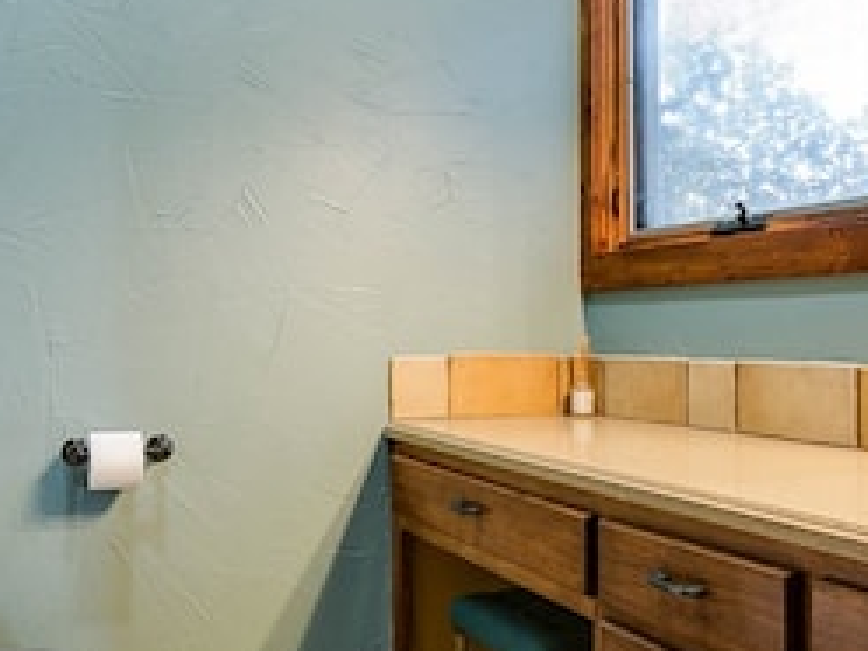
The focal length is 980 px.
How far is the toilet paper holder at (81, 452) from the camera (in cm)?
193.0
